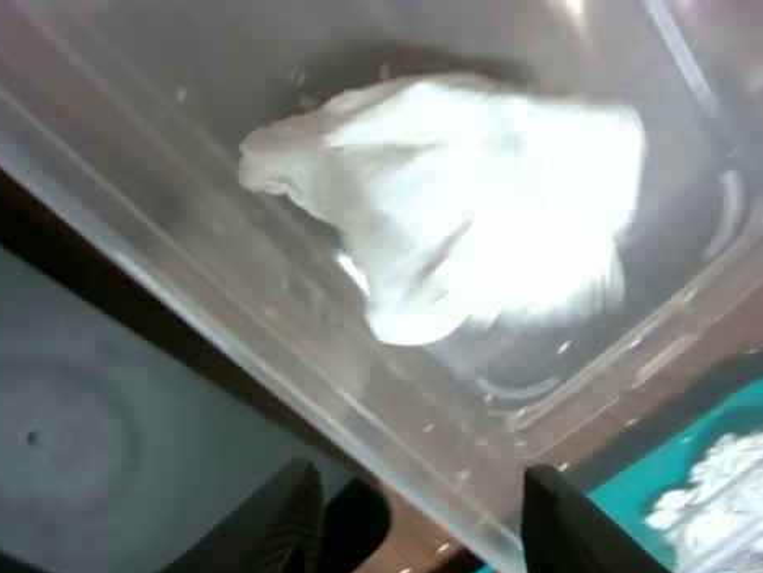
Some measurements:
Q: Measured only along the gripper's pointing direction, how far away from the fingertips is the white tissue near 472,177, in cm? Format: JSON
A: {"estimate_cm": 11.6}
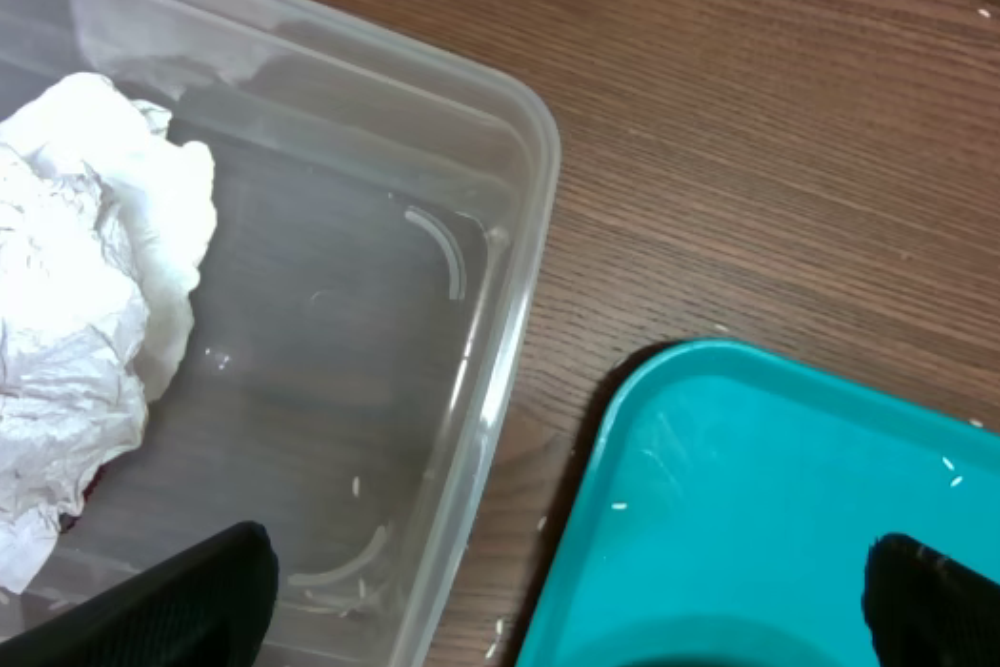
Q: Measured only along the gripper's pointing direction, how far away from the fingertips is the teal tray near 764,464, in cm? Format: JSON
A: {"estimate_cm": 14.1}
